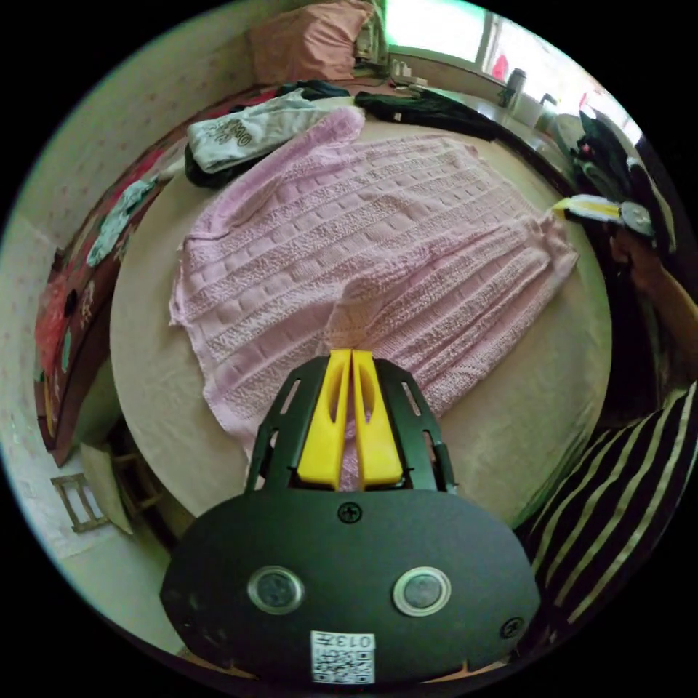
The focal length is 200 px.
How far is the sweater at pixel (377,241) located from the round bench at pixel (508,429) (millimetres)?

246 mm

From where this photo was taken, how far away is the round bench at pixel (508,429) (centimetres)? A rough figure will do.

17 cm

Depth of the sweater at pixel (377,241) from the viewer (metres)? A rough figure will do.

0.19 m

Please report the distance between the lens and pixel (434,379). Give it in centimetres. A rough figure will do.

16 cm

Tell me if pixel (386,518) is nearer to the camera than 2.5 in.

Yes

